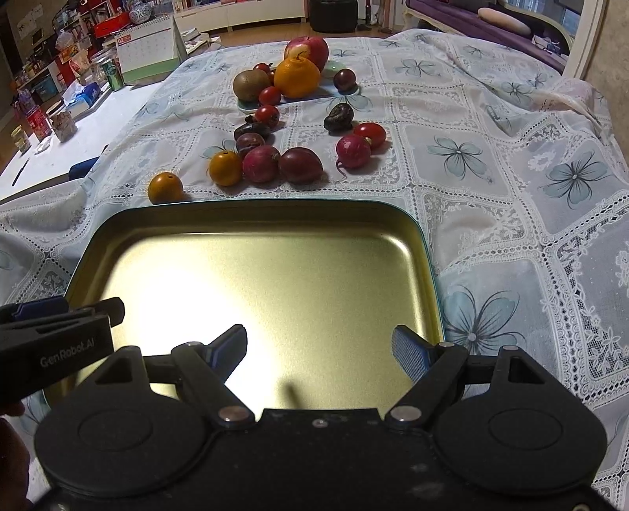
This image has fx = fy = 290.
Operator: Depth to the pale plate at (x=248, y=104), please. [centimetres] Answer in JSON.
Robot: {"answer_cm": 38.9}
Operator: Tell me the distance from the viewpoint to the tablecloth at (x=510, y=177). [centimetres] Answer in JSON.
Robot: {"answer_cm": 29.0}
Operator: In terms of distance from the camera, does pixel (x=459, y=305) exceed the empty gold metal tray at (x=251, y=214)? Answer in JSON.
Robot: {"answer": false}
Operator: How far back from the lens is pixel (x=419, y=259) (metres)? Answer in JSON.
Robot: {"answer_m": 0.222}
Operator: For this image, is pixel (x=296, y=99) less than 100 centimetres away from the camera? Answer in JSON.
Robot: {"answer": true}
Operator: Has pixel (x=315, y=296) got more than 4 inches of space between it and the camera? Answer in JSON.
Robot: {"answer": true}
